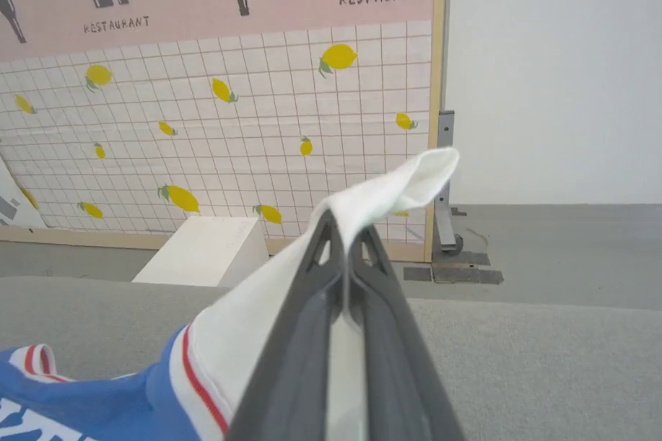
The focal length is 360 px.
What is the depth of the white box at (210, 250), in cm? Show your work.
True span ≈ 27.6 cm
Edges: (160, 250), (267, 252)
Apparent span = √((267 − 160)² + (252 − 250)²) = 107 px
Distance = focal length × true span / apparent span = 360 × 27.6 / 107 = 92.9 cm
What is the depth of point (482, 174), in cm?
99.0
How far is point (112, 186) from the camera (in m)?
1.025
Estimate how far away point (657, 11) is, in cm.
73.2
